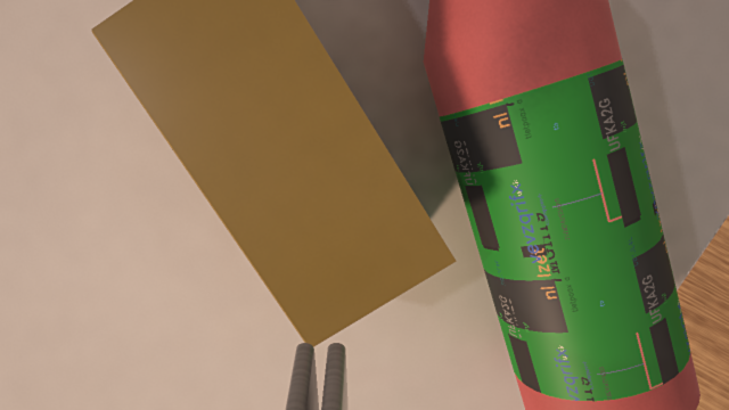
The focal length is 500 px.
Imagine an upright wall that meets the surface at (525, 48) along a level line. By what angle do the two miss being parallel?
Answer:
about 79 degrees
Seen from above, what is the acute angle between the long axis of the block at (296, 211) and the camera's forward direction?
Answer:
about 33 degrees
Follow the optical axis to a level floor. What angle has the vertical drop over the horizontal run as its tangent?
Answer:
about 81 degrees
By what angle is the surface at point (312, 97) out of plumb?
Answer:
about 90 degrees
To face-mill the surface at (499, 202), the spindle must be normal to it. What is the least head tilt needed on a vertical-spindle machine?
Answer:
about 49 degrees
